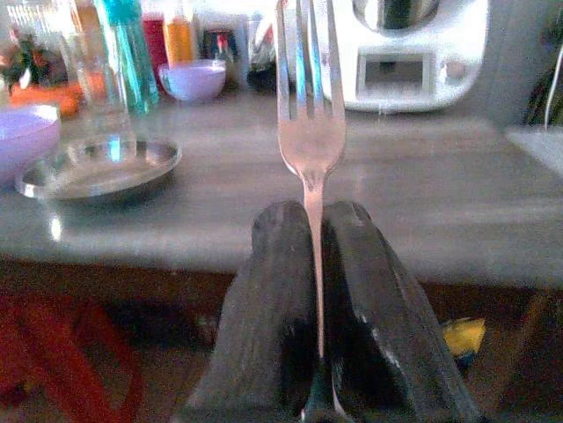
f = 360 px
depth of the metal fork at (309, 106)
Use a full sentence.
The depth of the metal fork at (309, 106) is 122 mm.

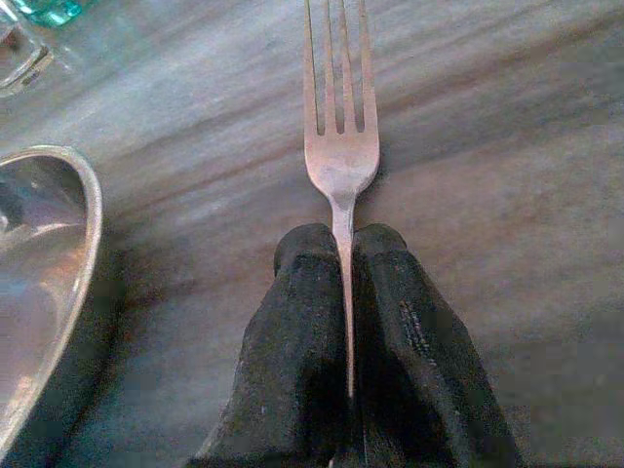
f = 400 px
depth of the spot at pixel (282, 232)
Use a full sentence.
The depth of the spot at pixel (282, 232) is 114 mm.

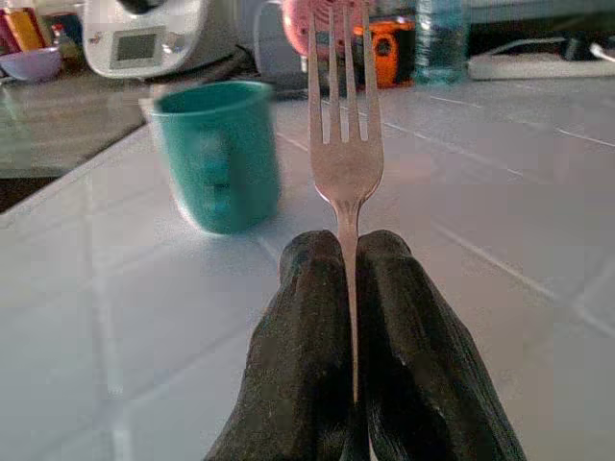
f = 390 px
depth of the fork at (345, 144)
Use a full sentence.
The depth of the fork at (345, 144) is 124 mm.

